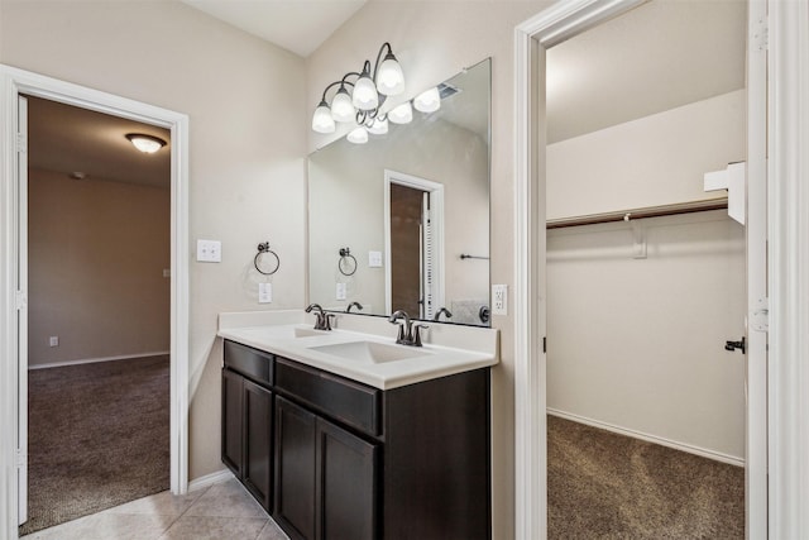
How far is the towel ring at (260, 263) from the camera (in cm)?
241.2
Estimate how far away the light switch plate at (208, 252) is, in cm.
219.1
